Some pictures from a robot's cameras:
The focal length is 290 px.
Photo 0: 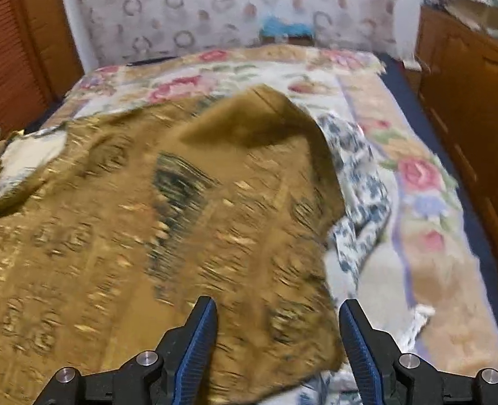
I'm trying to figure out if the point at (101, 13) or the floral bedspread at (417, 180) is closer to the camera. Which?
the floral bedspread at (417, 180)
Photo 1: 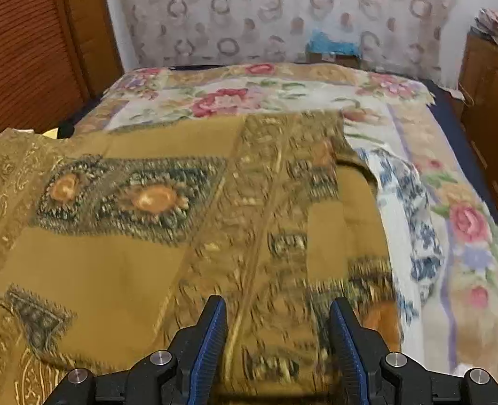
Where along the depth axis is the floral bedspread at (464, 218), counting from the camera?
496 mm
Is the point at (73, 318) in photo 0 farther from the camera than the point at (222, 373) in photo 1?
yep
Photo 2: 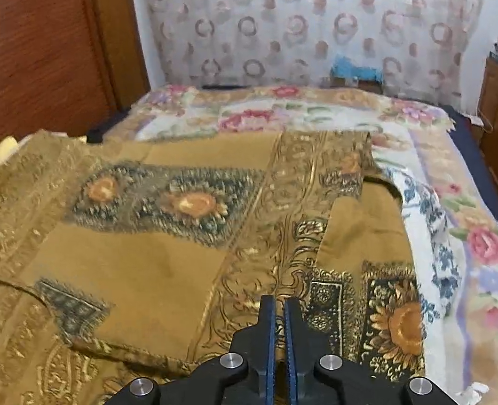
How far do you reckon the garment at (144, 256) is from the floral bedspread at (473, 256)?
590 mm
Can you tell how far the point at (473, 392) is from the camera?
236 mm
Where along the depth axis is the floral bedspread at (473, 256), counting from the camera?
450 mm
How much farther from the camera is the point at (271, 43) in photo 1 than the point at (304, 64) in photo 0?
666 mm
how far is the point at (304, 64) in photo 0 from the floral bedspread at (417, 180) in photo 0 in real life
721 mm
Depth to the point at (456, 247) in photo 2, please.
476 mm
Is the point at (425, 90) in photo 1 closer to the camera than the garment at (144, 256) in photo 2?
nope
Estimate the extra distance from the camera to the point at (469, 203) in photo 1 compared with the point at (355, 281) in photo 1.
387 mm
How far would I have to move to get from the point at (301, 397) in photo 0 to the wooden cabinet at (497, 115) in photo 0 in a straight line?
1293 mm
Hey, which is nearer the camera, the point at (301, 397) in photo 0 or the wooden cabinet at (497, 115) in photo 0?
the point at (301, 397) in photo 0
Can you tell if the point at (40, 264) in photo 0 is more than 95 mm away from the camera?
yep
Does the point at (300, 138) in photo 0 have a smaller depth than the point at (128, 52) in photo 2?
yep
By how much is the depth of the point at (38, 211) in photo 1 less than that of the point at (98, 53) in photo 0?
1621 mm
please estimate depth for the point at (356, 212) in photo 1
171 mm
